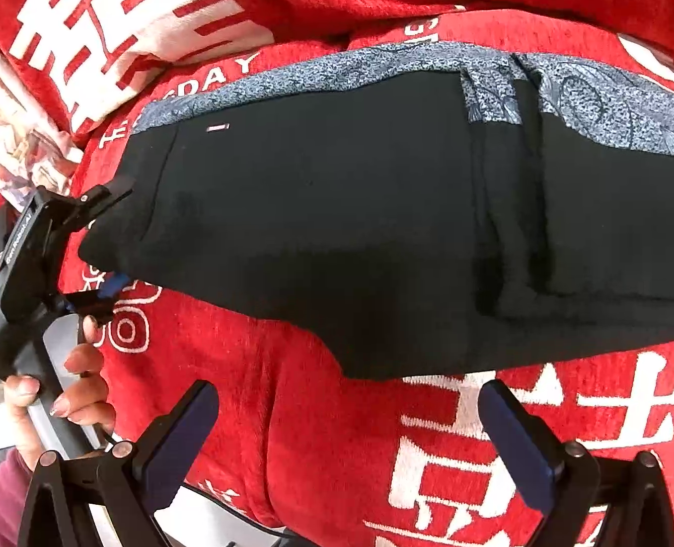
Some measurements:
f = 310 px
Find the distance between the point at column 413, row 335 and the camera. I need it in inches.

The depth is 6 inches.

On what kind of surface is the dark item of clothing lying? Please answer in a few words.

Red fabric with white lettering

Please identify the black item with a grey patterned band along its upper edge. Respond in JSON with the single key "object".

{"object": "garment"}

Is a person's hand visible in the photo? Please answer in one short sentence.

Yes, a person's hand is visible.

Which one is more in the foreground, the spot near column 315, row 404 or the point at column 543, row 299?

The point at column 543, row 299 is closest.

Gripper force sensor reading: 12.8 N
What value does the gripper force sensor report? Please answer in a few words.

12.8 N

camera to the point at column 418, row 159 distance pls
I need it in inches.

6 inches or so.

